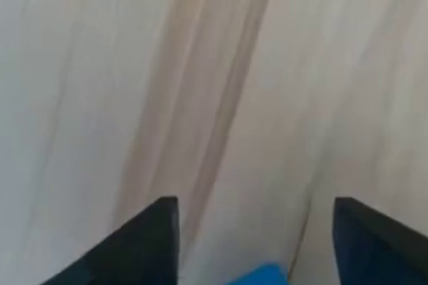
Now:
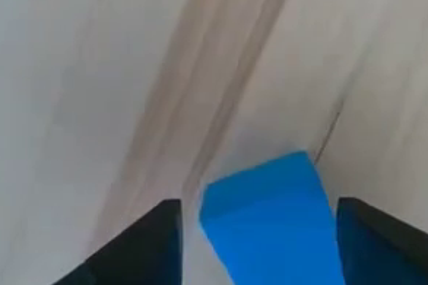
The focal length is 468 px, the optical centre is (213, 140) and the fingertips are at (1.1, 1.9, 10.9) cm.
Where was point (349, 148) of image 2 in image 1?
[323, 252]
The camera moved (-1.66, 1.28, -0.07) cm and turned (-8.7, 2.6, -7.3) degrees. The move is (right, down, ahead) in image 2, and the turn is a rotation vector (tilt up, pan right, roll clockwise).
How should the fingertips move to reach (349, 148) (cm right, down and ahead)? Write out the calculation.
Same point in image 1: (323, 252)
Lens distortion: small
Without the rotation = (323, 252) rotated by (8.7, -2.6, 7.3) degrees = (288, 190)
Disparity in x = 288 − 349 = -61 px
Pixels from centre = 288 − 213 = 75 px
Depth = (focal length × move right − pixels from centre × move ahead) / disparity = (468 × (-1.66) − 75 × (-0.07)) / (-61) = (-776.88 − (-5.25)) / (-61) = -771.63 / (-61) = 12.6 cm
Right of the camera = (x − centre x) × depth / focal length = (349 − 213) × 12.6 / 468 = 3.7 cm
Down from the camera = (y − centre y) × depth / focal length = (148 − 140) × 12.6 / 468 = 0.2 cm
From the fingertips = (right, down, depth) − fingertips = (3.7, 0.2, 12.6) − (1.1, 1.9, 10.9) = (2.6, -1.7, 1.7) cm
Would closing now pinch that exact spot? no
